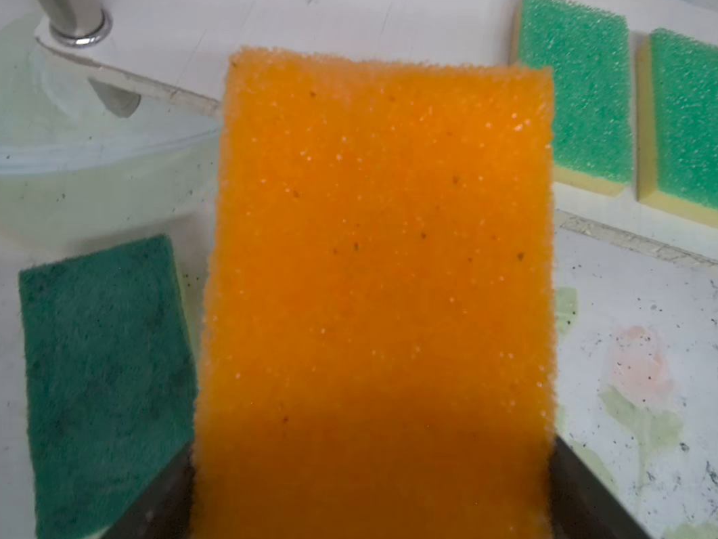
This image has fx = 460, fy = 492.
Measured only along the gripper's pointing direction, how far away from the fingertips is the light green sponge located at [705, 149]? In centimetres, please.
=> Estimated 17.9 centimetres.
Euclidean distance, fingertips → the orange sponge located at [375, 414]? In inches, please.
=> 0.7 inches from the fingertips.
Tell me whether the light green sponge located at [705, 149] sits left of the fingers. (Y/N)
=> N
